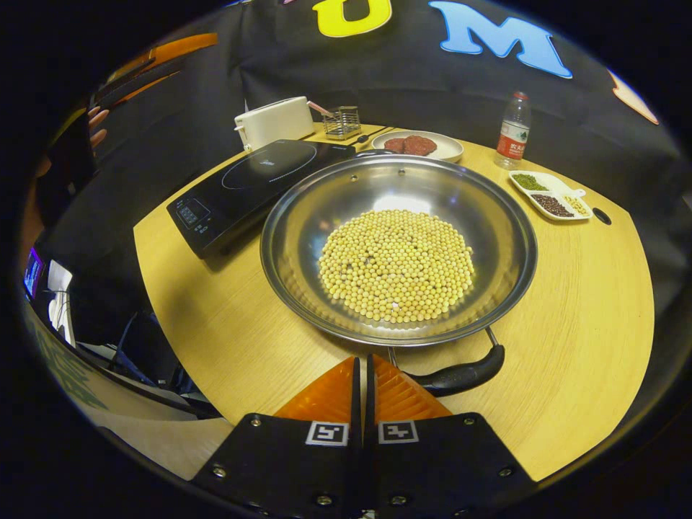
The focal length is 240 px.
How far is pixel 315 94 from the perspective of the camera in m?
0.610

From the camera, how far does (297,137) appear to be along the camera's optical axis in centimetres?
57.2

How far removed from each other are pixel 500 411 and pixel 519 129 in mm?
528

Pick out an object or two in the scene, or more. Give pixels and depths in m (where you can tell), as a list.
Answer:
- white toaster (274, 121): 0.481 m
- plastic bottle (513, 130): 0.302 m
- induction cooktop (244, 187): 0.334 m
- round wooden table (590, 324)
- small wire rack (340, 121)
- pot (300, 238): 0.251 m

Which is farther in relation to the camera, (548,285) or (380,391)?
(548,285)

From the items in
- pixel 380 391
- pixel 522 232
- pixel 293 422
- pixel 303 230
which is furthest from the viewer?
pixel 303 230

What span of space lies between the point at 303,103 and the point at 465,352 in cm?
72.2

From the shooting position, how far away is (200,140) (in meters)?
0.824

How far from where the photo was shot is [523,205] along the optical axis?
30.2 centimetres

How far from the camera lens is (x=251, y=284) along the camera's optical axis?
259 mm

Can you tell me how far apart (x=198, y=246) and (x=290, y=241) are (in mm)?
132

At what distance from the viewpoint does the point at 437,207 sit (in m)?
0.275

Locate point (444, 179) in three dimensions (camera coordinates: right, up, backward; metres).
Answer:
(0.125, 0.118, -0.262)

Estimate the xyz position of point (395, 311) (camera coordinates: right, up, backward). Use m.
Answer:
(0.045, -0.054, -0.205)

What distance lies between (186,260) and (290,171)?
0.767ft

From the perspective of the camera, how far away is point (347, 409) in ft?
0.263

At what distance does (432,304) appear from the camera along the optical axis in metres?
0.203

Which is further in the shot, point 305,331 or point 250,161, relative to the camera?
point 250,161
